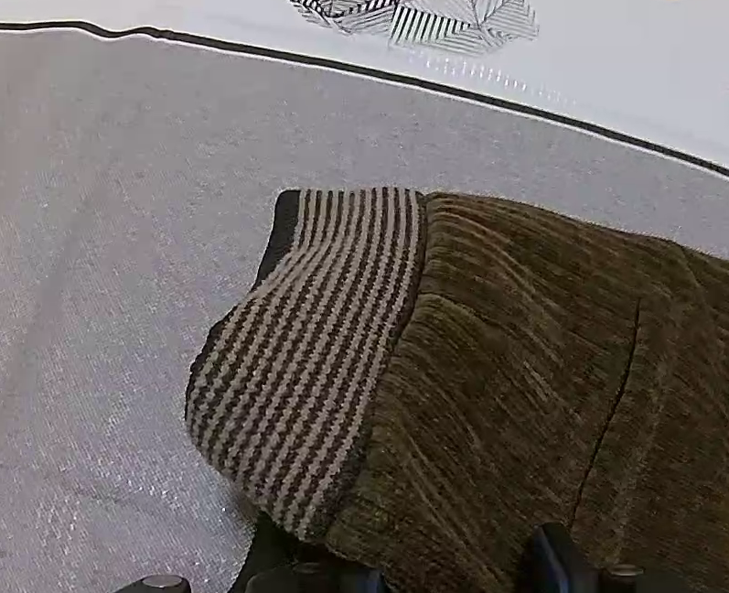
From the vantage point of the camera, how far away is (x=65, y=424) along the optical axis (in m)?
0.215

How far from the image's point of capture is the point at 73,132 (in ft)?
0.876

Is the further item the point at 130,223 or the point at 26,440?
the point at 130,223

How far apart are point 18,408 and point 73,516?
0.145 feet

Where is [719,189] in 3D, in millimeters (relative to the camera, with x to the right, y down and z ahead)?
(156, -51, 273)

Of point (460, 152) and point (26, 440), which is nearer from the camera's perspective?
point (26, 440)

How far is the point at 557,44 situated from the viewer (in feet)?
0.995

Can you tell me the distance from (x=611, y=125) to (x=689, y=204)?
0.050 metres

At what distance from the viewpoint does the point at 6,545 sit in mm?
196

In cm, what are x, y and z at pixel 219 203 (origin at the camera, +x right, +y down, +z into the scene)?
(-5.6, -3.6, 25.4)

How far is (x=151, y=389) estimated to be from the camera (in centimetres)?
22.2

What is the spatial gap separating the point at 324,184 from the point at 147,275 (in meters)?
0.075

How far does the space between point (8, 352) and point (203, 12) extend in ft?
0.583

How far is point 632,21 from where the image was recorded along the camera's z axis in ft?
1.041

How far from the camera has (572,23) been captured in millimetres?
311

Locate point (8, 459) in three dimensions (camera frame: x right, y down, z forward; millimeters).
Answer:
(-125, 52, 208)

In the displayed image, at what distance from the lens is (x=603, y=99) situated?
0.952 ft

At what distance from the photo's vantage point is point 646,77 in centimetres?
29.9

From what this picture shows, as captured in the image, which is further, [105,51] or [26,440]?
[105,51]

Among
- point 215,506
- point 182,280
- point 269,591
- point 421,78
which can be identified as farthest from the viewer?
point 421,78

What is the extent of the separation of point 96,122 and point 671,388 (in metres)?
0.243

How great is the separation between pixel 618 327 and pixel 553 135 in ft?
0.474

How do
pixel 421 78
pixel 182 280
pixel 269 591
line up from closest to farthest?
pixel 269 591 < pixel 182 280 < pixel 421 78
